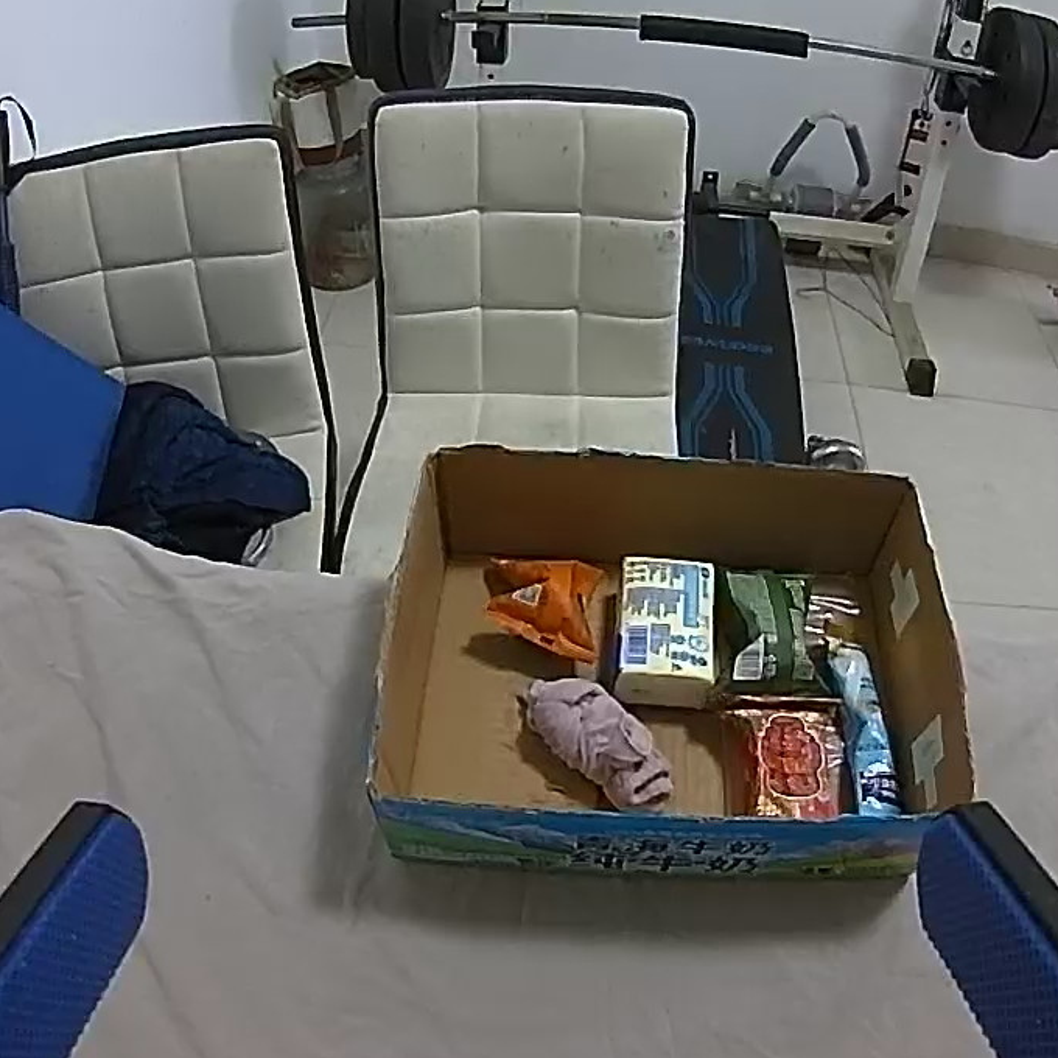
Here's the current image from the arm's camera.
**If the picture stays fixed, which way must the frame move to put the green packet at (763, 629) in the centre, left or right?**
Right.

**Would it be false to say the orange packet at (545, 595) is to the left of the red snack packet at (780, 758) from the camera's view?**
No.

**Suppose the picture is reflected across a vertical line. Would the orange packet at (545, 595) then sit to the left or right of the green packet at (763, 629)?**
Right.

